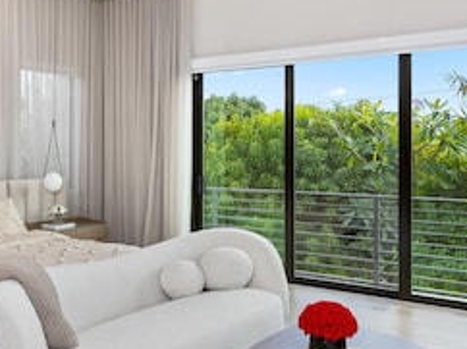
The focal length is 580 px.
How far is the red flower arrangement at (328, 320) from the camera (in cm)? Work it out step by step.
Edge pixels: (299, 313), (358, 327)
True size ≈ 27.1 cm
Apparent size = √((358 − 299)² + (327 − 313)²) = 61 px
Distance from the camera = focal length × true size ÷ apparent size = 580 × 27.1 ÷ 61 = 257.7 cm
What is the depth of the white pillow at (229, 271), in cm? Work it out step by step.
Edge pixels: (200, 267), (254, 267)
True size ≈ 34.1 cm
Apparent size = 254 − 200 = 54 px
Distance from the camera = focal length × true size ÷ apparent size = 580 × 34.1 ÷ 54 = 366.3 cm
